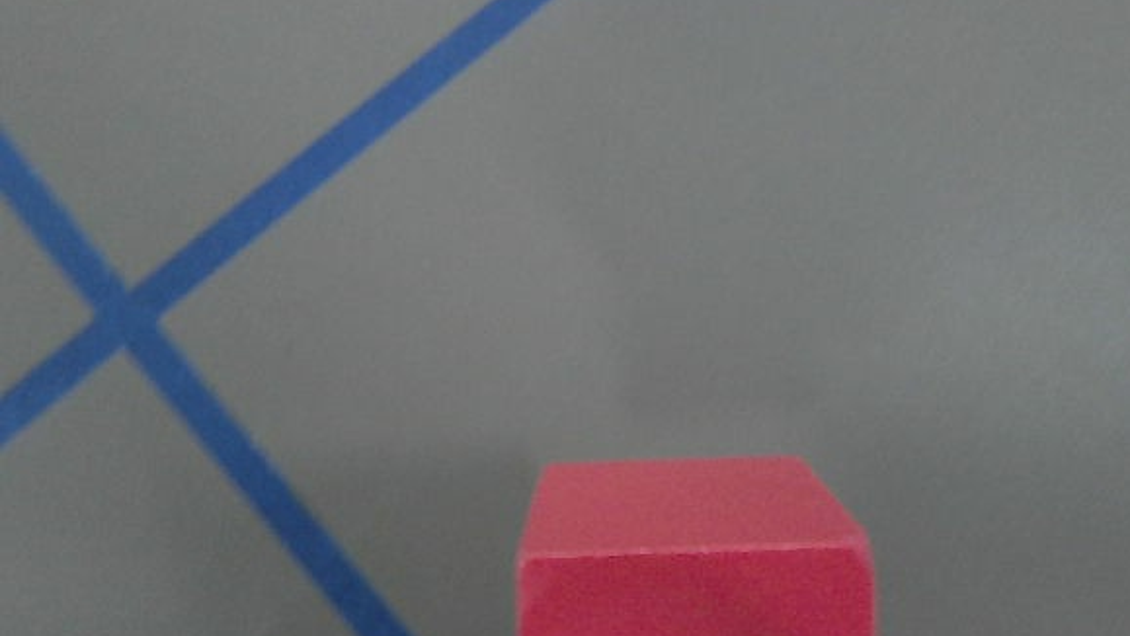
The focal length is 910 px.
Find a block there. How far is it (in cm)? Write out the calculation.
Location: (695, 592)
Opposite edges: (520, 590), (871, 590)
Apparent span = 871 - 520 = 351 px
Real span: about 4.9 cm
Depth = focal length * real span / apparent span = 910 * 4.9 / 351 = 12.7 cm
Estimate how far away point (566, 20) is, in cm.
24.9
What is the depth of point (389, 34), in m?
0.246
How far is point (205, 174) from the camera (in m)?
0.238
